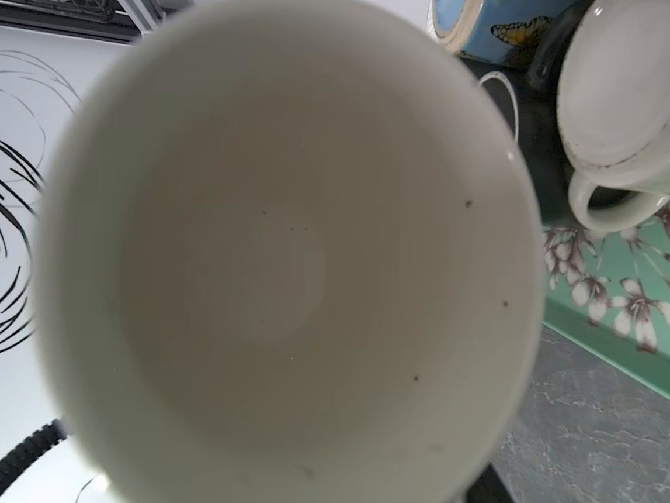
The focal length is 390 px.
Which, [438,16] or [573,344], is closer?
[438,16]

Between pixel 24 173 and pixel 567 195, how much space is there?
0.732 meters

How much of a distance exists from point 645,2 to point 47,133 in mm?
748

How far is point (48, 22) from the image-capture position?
63.1cm

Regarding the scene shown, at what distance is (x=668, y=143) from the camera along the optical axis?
11.7cm

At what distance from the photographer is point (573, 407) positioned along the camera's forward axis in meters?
0.264

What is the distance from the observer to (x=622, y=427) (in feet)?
0.722

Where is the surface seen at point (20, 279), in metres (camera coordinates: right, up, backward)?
(-0.445, -0.038, -0.661)

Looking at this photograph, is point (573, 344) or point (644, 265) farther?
point (573, 344)

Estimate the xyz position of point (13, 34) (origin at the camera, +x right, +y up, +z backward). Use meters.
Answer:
(-0.443, 0.285, -0.646)

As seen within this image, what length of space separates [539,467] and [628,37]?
0.307m

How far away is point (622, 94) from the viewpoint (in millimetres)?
133

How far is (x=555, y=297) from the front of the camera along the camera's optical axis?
0.930ft

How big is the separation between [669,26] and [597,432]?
237mm

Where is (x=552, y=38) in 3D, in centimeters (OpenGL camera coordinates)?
(10.7, 9.8, -17.8)

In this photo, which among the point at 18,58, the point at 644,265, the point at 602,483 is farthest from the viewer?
the point at 18,58

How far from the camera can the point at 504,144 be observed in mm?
74

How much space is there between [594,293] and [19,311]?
2.484 ft

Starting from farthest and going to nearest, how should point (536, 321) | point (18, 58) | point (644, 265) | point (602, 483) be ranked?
point (18, 58) > point (602, 483) > point (644, 265) > point (536, 321)

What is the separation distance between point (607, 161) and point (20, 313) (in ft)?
2.534

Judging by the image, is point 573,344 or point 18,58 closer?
point 573,344

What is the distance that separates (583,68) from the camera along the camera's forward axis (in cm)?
15.4

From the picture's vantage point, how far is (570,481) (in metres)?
0.266
